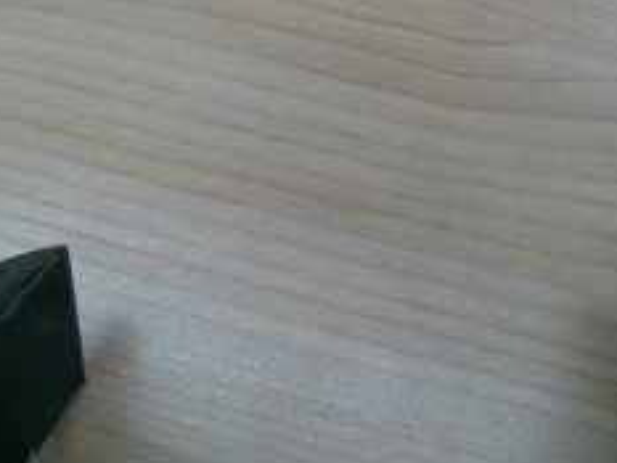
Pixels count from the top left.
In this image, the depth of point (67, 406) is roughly 9.2 cm.
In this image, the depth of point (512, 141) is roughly 11.5 cm.
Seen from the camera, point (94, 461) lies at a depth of 8.9 cm.
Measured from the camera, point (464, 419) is 9.2 cm away.
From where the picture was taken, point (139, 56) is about 12.6 cm away.
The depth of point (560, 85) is 12.2 cm.
